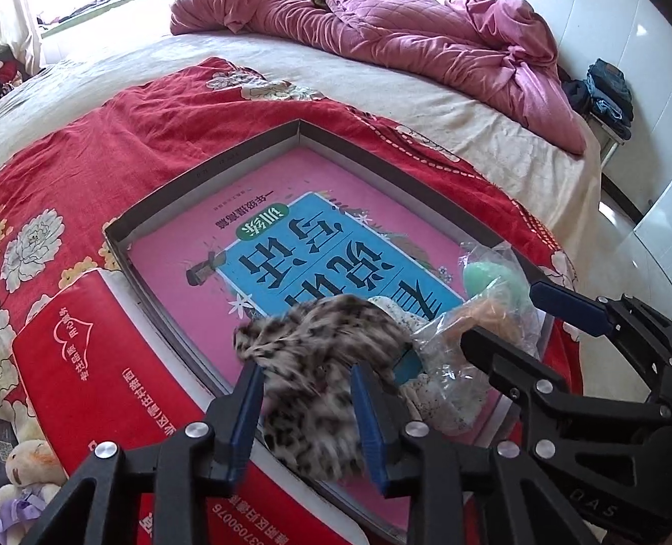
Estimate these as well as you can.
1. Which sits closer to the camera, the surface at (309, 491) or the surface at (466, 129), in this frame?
The surface at (309, 491).
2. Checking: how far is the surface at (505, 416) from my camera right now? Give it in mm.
162 millimeters.
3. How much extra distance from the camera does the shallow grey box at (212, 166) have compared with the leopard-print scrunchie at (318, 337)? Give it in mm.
100 millimeters.
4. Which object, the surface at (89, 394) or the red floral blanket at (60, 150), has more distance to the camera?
The red floral blanket at (60, 150).
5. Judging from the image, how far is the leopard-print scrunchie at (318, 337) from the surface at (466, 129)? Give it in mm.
422 millimeters.
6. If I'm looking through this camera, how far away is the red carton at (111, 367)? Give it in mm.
94 millimeters.
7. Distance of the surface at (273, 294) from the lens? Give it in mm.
212 millimeters.
